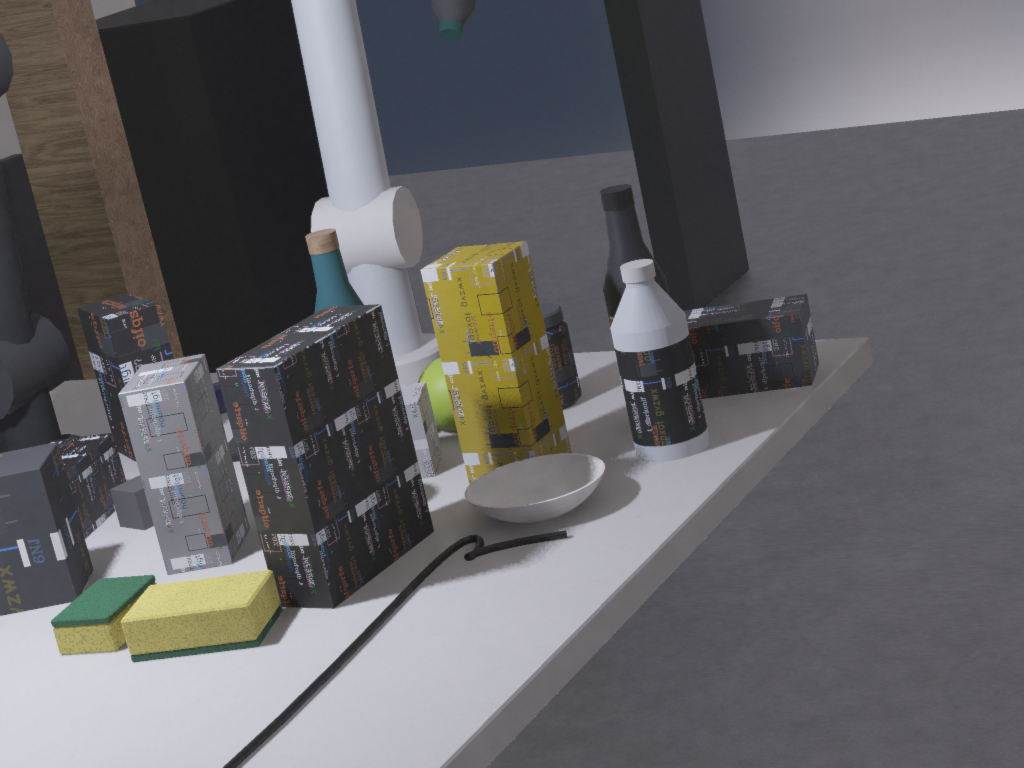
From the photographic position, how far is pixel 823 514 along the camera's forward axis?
3.597 meters

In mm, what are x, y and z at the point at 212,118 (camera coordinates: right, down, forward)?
(-615, -546, 4459)

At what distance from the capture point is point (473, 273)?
75.77 inches

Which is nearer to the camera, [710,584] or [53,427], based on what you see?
[53,427]

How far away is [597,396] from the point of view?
2192 mm

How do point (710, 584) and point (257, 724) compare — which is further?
point (710, 584)

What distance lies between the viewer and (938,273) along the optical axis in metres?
4.838

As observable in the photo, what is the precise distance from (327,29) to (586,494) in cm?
68.2

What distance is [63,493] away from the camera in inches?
76.87

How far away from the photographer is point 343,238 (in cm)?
232.4

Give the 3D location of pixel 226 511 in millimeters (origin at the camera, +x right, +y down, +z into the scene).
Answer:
(-257, 115, 1950)

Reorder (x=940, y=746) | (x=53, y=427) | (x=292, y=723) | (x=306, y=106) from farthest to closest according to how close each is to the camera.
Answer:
(x=306, y=106) > (x=940, y=746) > (x=53, y=427) > (x=292, y=723)

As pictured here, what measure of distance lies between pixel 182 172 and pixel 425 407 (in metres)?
2.590

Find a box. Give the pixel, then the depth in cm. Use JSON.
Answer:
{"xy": [753, 346], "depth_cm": 208.2}

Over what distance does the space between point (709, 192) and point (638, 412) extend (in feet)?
10.238

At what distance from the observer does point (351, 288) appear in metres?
2.107

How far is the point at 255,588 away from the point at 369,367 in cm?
21.4

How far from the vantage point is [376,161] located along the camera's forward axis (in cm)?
232.5
